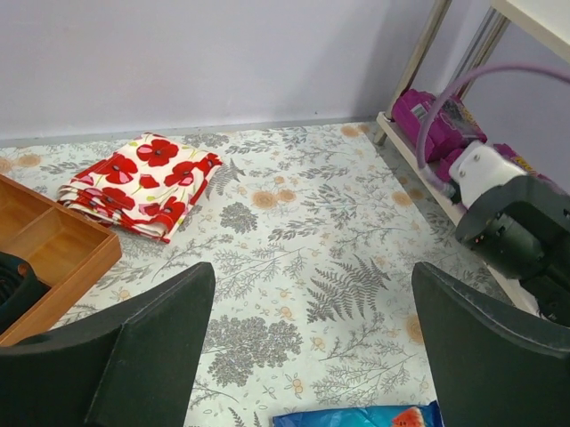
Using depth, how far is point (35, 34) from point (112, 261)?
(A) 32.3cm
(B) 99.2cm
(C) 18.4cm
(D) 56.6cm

(A)

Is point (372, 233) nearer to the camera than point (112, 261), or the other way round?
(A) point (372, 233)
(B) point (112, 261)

(B)

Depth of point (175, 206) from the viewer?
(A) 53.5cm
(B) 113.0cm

(A)

